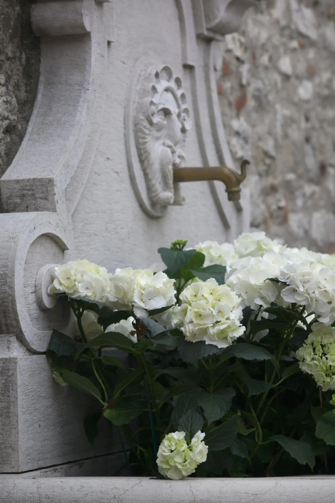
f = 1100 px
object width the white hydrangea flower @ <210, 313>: 0.15 m
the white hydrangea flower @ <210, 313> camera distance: 2.29 m
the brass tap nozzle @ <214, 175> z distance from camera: 3.08 m
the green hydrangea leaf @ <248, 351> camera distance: 2.32 m
